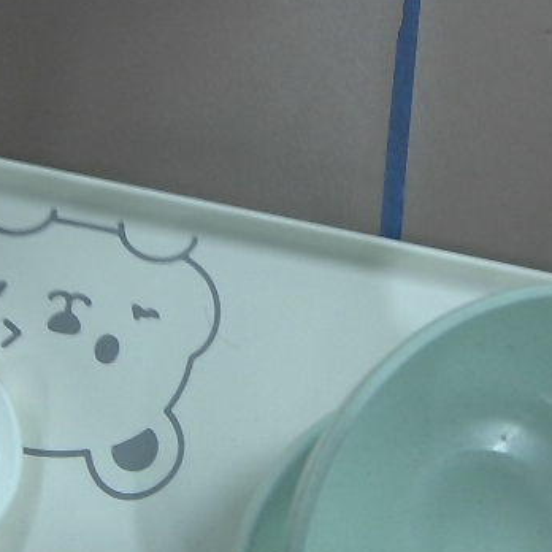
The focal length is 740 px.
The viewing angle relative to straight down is 20 deg.
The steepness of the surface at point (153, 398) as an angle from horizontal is 1 deg.
